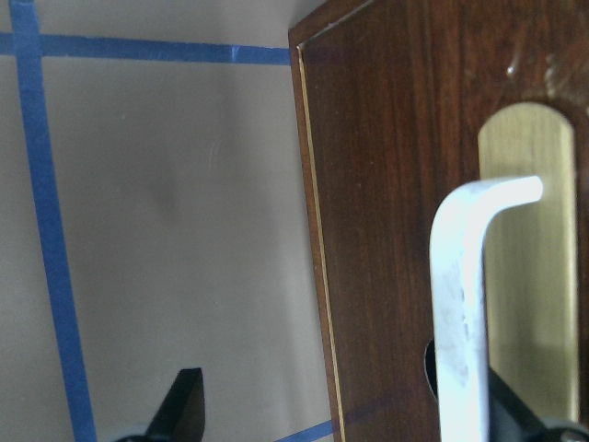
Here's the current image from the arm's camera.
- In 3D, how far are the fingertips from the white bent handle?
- roughly 63 mm
